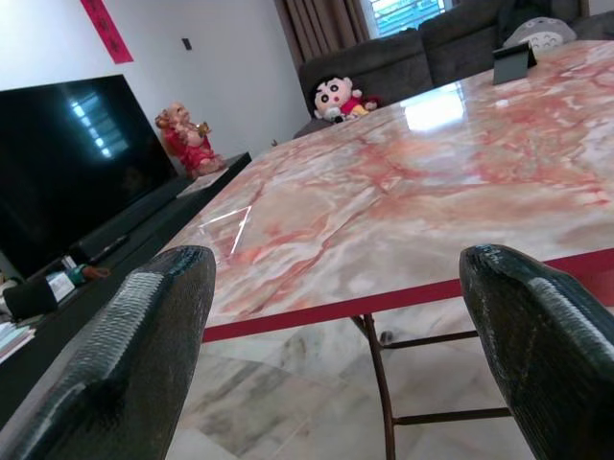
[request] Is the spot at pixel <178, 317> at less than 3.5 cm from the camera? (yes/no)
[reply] no
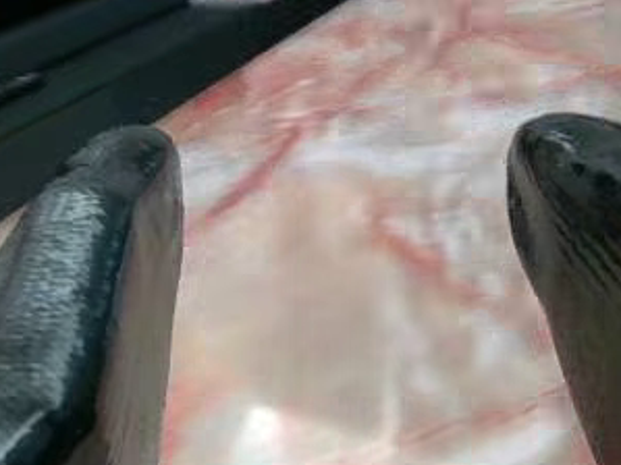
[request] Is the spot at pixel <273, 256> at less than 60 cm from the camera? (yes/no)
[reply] yes
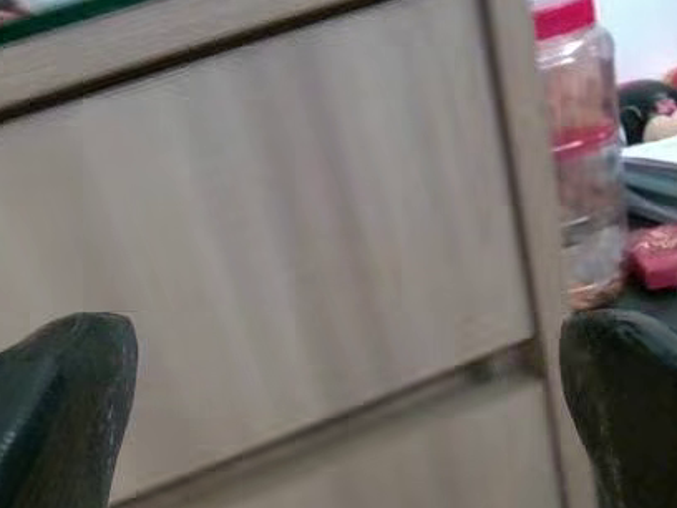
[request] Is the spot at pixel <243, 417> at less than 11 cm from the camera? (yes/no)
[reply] no
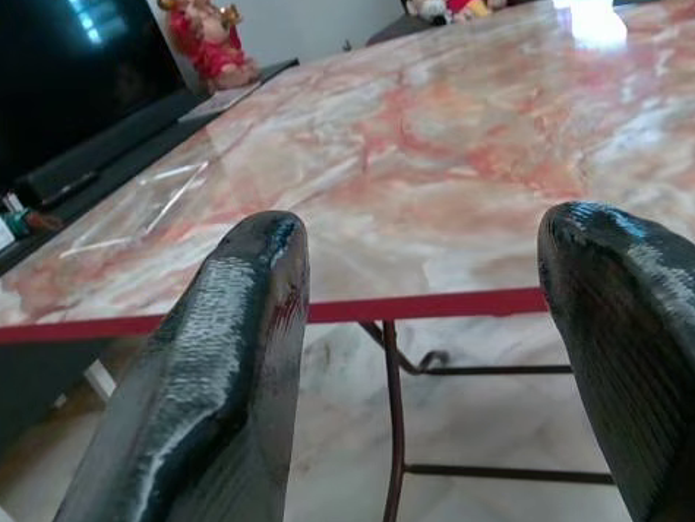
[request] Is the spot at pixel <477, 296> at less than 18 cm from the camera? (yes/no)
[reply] no
